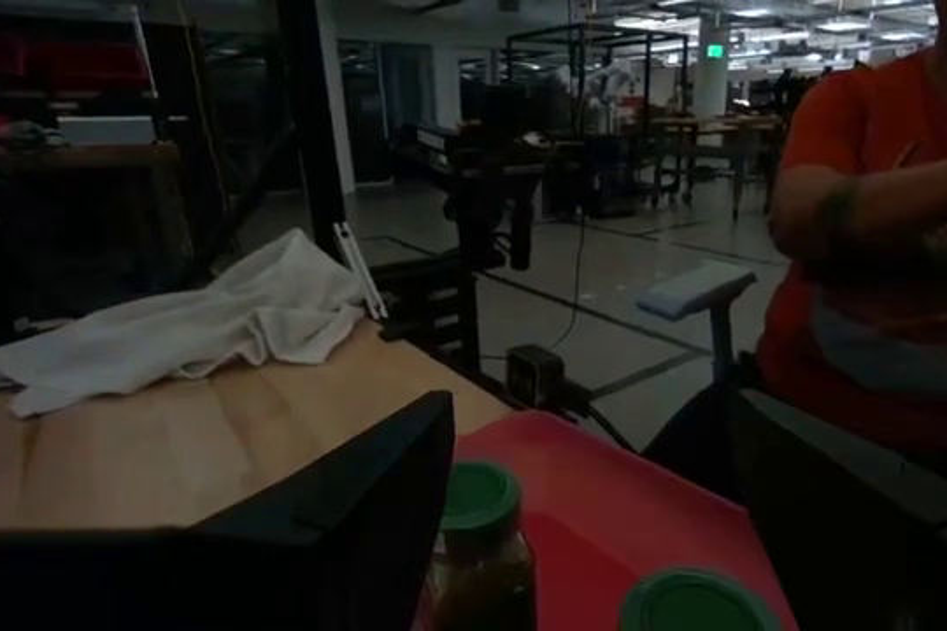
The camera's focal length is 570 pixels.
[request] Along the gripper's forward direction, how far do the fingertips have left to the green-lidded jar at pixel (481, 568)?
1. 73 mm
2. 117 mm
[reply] 1. 73 mm
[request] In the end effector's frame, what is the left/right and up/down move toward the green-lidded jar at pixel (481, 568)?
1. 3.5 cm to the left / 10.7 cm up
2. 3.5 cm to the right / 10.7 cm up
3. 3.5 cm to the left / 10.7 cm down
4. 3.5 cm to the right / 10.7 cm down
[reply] 3. 3.5 cm to the left / 10.7 cm down
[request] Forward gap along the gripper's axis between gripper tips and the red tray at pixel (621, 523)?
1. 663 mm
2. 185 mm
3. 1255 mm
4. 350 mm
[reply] 2. 185 mm
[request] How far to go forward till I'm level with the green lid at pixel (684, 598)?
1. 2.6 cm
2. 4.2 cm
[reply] 2. 4.2 cm
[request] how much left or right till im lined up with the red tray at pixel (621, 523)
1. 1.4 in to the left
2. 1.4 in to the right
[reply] 2. 1.4 in to the right
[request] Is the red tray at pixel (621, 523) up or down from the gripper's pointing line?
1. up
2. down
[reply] 2. down
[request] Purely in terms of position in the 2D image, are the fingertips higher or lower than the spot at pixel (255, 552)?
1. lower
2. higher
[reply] 2. higher
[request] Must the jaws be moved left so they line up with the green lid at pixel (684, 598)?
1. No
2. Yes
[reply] 1. No
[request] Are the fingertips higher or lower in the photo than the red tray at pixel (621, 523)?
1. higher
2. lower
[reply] 1. higher
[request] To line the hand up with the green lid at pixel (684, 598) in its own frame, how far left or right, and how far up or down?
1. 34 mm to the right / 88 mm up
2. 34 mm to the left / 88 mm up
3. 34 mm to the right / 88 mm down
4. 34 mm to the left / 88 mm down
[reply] 3. 34 mm to the right / 88 mm down
